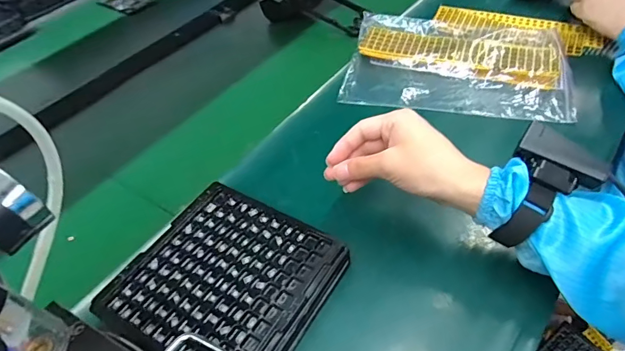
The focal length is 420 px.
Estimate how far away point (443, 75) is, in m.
0.563
